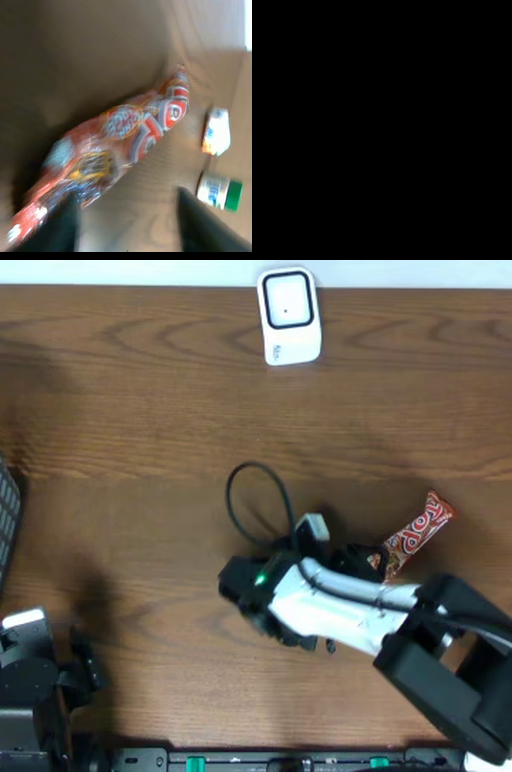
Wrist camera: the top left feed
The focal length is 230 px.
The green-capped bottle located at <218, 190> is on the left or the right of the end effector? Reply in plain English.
Relative to the gripper, the green-capped bottle located at <218, 190> is on the right.

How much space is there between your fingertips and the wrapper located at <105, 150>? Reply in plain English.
From the end effector fingertips to the wrapper located at <105, 150> it is 3.9 cm.

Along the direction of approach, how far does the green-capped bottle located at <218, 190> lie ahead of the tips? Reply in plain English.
The forward distance from the fingertips along the tool axis to the green-capped bottle located at <218, 190> is 30.4 cm.

